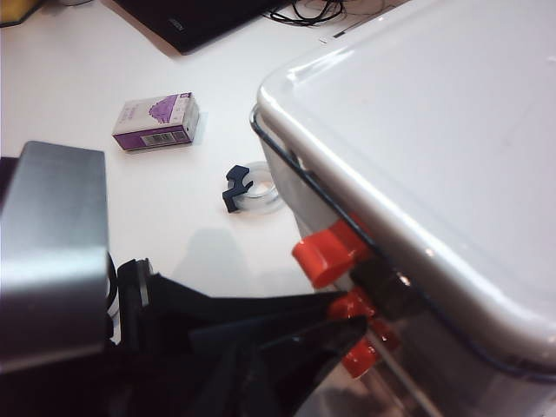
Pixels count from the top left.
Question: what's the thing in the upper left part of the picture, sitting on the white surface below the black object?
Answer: a small purple and white carton

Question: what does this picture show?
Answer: a dark gripper close to the red parts on a white lidded container, with a few small items on the white surface nearby.

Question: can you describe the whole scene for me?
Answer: a dark gripper reaches in from the lower left toward red parts on the side of a big white container with a pale lid. behind it on a white surface are a small purple and white carton and a clear ring-shaped item with a dark clip-like piece. a black object and some dark cables sit near the top edge.

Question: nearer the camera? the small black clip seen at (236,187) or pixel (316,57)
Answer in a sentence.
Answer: Looking at the small black clip seen at (236,187) and pixel (316,57), what sits nearer the lens is pixel (316,57).

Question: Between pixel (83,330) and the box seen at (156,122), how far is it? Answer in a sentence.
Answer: The distance separating the box seen at (156,122) and pixel (83,330) is roughly 32.9 cm.

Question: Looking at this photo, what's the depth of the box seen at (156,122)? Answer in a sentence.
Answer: The scene depth at the box seen at (156,122) is 38.5 cm.

